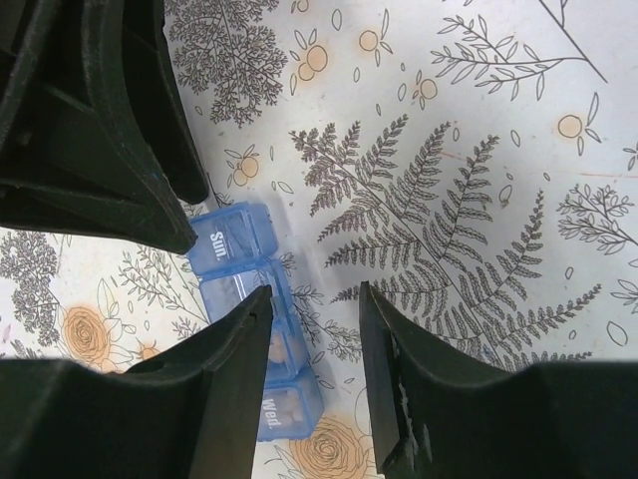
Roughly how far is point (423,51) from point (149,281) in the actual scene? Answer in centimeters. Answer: 18.8 cm
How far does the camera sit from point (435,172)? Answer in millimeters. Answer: About 167 mm.
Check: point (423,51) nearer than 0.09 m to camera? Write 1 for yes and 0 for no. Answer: 0
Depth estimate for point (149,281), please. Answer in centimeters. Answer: 22.9 cm.
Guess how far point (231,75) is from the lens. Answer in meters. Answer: I'd estimate 0.192 m.
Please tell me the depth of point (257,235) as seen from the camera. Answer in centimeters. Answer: About 17.7 cm from the camera.
